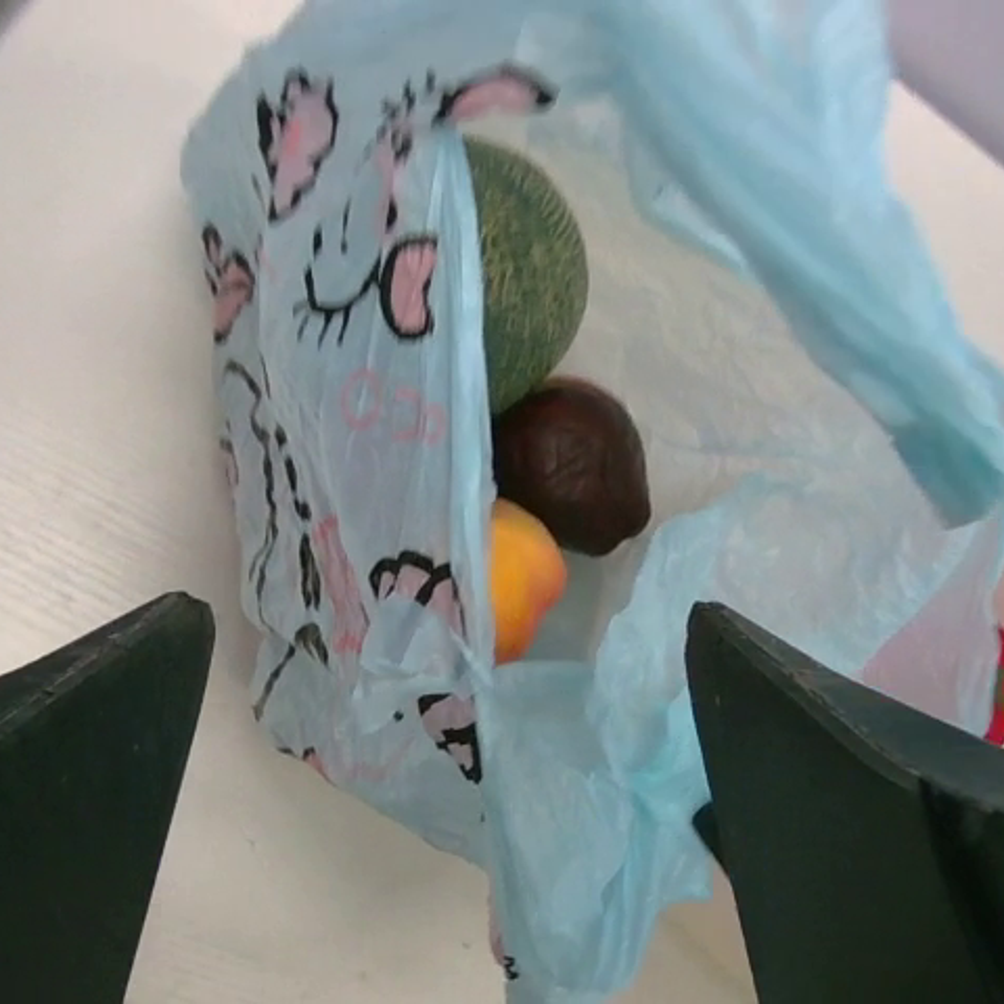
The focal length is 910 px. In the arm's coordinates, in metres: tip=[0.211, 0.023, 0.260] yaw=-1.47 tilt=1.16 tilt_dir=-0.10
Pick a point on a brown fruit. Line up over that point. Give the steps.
Brown fruit: at (567, 448)
Where the gripper would land: (214, 679)
Offset right in the picture ≈ 0.134 m
Offset up in the picture ≈ 0.100 m
Picture right, in the arm's axes = (cos(yaw), sin(yaw)) = (cos(-1.47), sin(-1.47)) = (0.101, -0.995)
Picture up, in the arm's axes = (-sin(yaw), cos(yaw)) = (0.995, 0.101)
Move = offset right × picture right + offset up × picture up = 0.134 × (0.101, -0.995) + 0.100 × (0.995, 0.101) = (0.113, -0.123) m
New position = tip + move = (0.211, 0.023) + (0.113, -0.123) = (0.324, -0.100) m
Distance to move = √(0.113² + (-0.123)²) = 0.167 m
Lined up to begin with (within 0.02 m)? 0.167 ≥ 0.02, so no
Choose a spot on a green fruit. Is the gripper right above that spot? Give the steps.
Green fruit: at (532, 241)
Where the gripper would land: (214, 679)
Offset right in the picture ≈ 0.093 m
Offset up in the picture ≈ 0.166 m
Picture right, in the arm's axes = (cos(yaw), sin(yaw)) = (cos(-1.47), sin(-1.47)) = (0.101, -0.995)
Picture up, in the arm's axes = (-sin(yaw), cos(yaw)) = (0.995, 0.101)
Move = offset right × picture right + offset up × picture up = 0.093 × (0.101, -0.995) + 0.166 × (0.995, 0.101) = (0.175, -0.076) m
New position = tip + move = (0.211, 0.023) + (0.175, -0.076) = (0.386, -0.053) m
Distance to move = √(0.175² + (-0.076)²) = 0.191 m
Lined up (within 0.02 m)? 0.191 ≥ 0.02, so no
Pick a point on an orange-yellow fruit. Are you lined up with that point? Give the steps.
Orange-yellow fruit: at (526, 553)
Where the gripper would land: (214, 679)
Offset right in the picture ≈ 0.100 m
Offset up in the picture ≈ 0.046 m
Picture right, in the arm's axes = (cos(yaw), sin(yaw)) = (cos(-1.47), sin(-1.47)) = (0.101, -0.995)
Picture up, in the arm's axes = (-sin(yaw), cos(yaw)) = (0.995, 0.101)
Move = offset right × picture right + offset up × picture up = 0.100 × (0.101, -0.995) + 0.046 × (0.995, 0.101) = (0.056, -0.095) m
New position = tip + move = (0.211, 0.023) + (0.056, -0.095) = (0.267, -0.072) m
Distance to move = √(0.056² + (-0.095)²) = 0.110 m
Lined up (within 0.02 m)? 0.110 ≥ 0.02, so no
